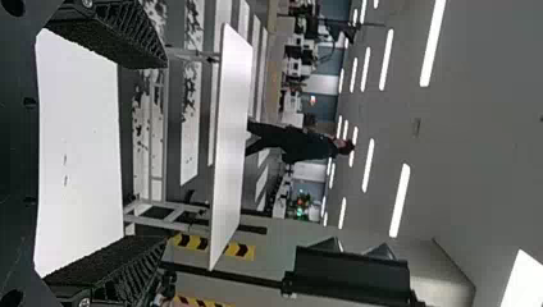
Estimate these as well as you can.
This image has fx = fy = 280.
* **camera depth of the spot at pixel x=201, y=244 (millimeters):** 2593
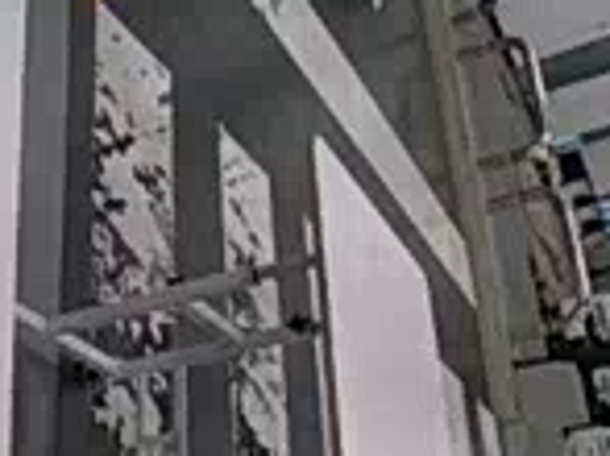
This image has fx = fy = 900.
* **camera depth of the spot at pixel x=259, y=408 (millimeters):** 2780
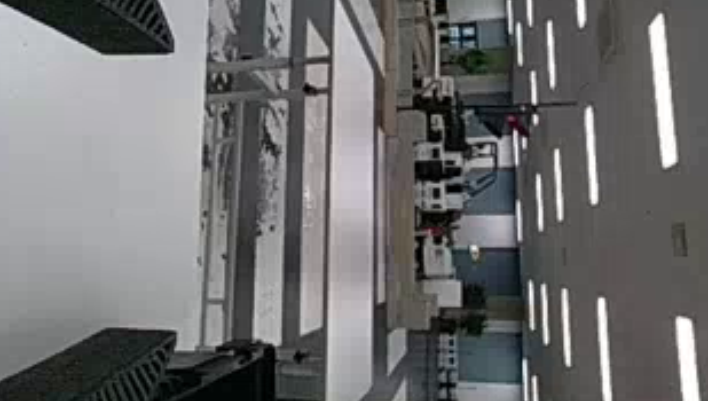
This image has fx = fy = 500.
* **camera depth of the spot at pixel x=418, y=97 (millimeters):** 7374
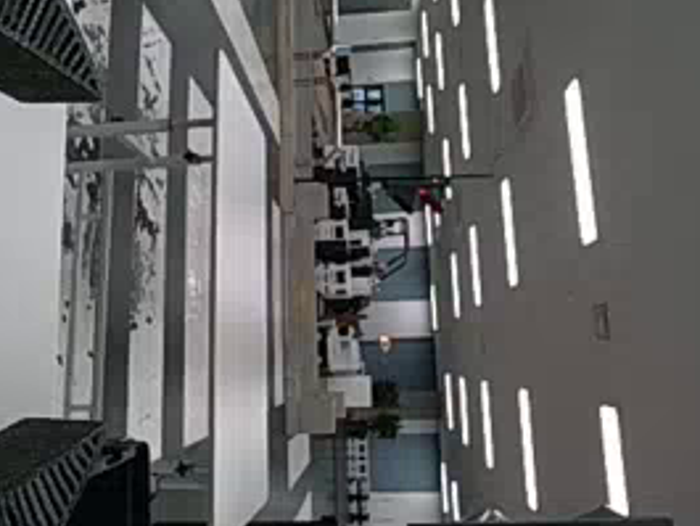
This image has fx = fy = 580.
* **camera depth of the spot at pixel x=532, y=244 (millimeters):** 5896
